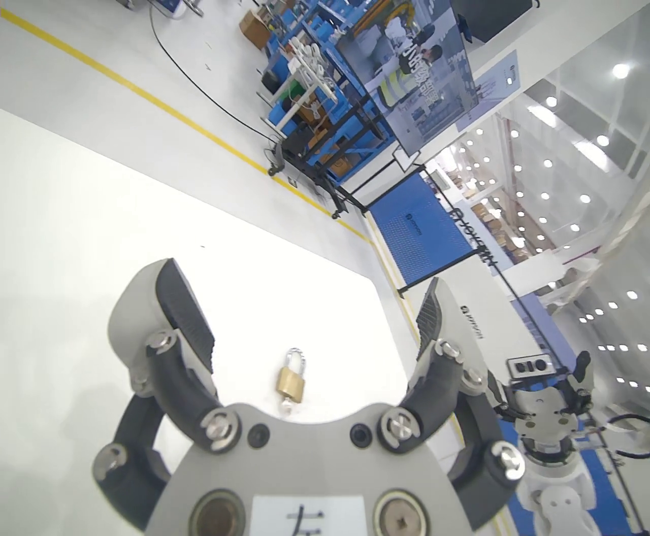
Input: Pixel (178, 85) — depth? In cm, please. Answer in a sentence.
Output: Pixel (178, 85) sits 190.1 cm from the camera.
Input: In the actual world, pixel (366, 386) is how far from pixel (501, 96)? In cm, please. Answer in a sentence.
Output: Between pixel (366, 386) and pixel (501, 96), the distance is 394.5 cm.
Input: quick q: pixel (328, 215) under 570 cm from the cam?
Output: yes
